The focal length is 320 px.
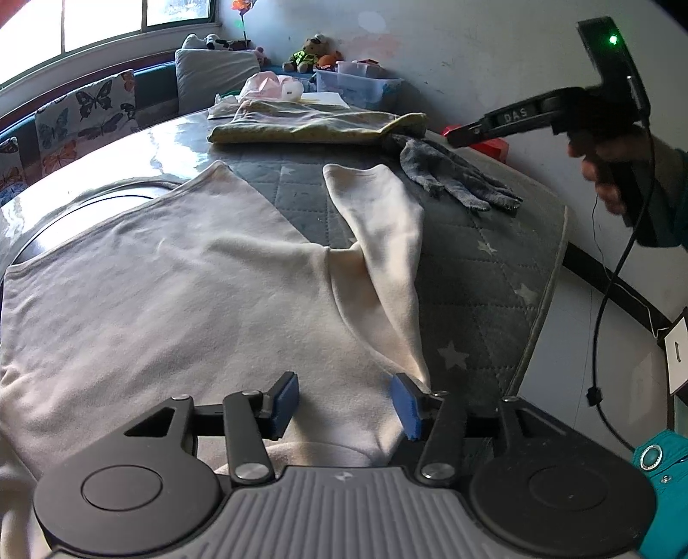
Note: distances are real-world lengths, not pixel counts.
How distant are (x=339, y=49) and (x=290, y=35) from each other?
462 millimetres

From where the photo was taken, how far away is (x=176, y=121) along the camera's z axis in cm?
49.3

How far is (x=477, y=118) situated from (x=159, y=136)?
154.0 cm

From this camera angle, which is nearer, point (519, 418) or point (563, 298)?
point (519, 418)

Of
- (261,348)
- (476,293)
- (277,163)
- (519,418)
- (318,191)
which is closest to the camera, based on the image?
(519,418)

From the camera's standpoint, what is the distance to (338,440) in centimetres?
14.5

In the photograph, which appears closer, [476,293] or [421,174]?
[476,293]

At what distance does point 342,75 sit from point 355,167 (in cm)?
143.5

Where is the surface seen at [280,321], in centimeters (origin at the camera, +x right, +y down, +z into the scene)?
(-4.0, 1.2, 19.2)

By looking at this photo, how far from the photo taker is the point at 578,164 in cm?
116.8

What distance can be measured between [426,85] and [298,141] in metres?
1.50

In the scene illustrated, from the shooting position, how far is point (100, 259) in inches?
8.53

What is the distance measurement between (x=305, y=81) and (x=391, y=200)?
1.83 metres

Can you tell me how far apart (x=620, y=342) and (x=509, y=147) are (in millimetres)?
1177

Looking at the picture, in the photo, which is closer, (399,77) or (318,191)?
(318,191)

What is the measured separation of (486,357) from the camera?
19.5 cm

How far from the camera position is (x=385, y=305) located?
20.3cm

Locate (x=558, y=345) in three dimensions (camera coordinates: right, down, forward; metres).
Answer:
(0.904, 0.184, 1.140)

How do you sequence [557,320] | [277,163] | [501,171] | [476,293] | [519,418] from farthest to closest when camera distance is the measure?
[557,320]
[501,171]
[277,163]
[476,293]
[519,418]

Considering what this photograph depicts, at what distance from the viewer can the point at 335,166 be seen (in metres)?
0.32

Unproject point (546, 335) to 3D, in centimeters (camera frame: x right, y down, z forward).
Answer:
(85.5, 14.4, 117.2)

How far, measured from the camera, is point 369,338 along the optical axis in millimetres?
191

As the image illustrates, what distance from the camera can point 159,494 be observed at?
48mm
